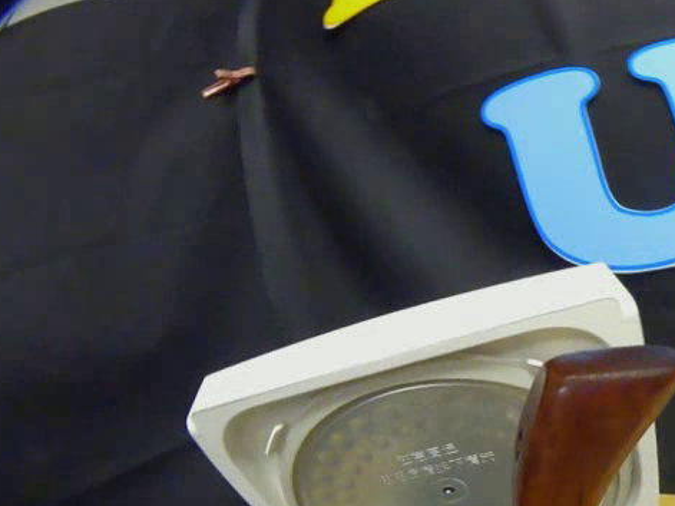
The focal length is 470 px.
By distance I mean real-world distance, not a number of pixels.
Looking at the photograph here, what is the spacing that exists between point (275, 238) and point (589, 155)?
1.661ft

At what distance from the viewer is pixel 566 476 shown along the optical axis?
7.6 centimetres

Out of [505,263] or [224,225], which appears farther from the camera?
[224,225]

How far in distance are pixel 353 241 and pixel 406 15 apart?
39.8 centimetres

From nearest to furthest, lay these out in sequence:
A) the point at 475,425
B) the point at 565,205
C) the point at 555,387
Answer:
the point at 555,387 < the point at 475,425 < the point at 565,205

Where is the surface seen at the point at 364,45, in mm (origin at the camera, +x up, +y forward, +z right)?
(366, 666, 2)

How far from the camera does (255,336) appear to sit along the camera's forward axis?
816mm

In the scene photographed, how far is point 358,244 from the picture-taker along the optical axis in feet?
2.27

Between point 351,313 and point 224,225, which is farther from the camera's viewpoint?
point 224,225

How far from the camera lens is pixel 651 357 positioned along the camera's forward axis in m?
0.07

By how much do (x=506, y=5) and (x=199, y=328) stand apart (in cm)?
81.8

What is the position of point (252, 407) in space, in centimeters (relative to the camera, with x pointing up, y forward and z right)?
(-8.5, 22.7, -4.9)

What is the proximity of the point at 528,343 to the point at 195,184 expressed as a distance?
32.36 inches

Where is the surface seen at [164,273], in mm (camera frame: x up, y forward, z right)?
(-27, 959, -389)

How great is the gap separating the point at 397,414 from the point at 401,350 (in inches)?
1.94

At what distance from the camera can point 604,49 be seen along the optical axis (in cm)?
45.9

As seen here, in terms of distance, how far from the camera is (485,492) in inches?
8.45

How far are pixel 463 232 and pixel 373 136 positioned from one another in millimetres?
214

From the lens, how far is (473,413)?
0.20 meters

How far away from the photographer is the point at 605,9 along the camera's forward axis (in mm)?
450

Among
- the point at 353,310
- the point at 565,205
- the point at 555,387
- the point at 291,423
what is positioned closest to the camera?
the point at 555,387

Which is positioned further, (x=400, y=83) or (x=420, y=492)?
(x=400, y=83)

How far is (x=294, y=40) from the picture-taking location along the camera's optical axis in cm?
78.4
